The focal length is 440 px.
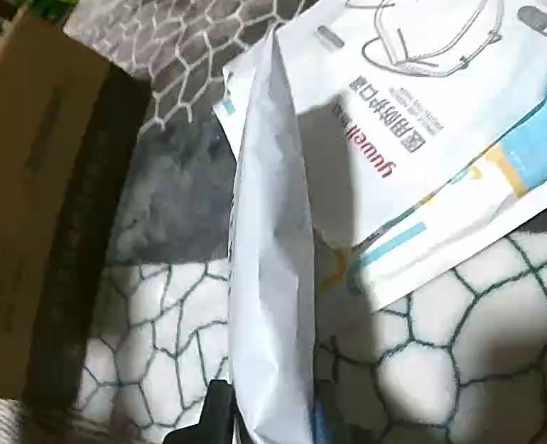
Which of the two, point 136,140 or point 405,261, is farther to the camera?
point 136,140

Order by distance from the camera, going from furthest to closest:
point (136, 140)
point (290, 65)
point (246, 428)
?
1. point (136, 140)
2. point (290, 65)
3. point (246, 428)

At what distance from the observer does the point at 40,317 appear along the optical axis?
0.215 m

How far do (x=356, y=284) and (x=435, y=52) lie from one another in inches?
4.02

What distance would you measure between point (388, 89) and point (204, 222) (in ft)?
0.357

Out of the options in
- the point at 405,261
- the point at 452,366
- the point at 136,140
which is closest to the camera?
the point at 452,366

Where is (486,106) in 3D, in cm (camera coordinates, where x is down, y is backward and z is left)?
(-4.5, -14.5, -7.8)

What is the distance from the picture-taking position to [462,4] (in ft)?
0.546

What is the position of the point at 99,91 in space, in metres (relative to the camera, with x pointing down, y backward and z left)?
(-0.087, -0.260, 0.111)

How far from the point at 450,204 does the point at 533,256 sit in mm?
35

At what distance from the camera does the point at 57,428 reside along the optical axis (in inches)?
9.05

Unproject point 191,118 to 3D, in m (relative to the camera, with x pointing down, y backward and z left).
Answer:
(-0.064, -0.259, 0.049)

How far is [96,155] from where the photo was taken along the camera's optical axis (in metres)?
0.258

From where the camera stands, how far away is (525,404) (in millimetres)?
112

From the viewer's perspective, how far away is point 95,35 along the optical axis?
0.433 metres

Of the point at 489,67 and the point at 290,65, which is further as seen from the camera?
the point at 290,65

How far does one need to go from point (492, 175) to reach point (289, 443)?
0.110m

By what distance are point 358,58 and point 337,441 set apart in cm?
16.2

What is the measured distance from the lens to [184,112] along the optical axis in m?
0.265

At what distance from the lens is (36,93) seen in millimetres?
223

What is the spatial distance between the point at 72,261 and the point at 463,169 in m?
0.210

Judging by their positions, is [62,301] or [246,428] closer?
[246,428]

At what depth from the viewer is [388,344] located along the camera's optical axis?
14.5 cm
